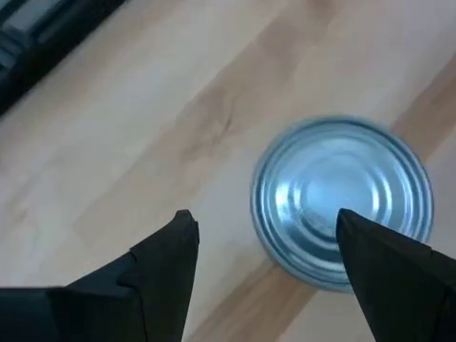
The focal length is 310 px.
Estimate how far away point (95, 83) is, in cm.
21.8
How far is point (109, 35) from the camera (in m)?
0.23
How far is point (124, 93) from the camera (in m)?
0.21
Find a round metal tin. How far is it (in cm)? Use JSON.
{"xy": [336, 164], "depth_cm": 17.4}
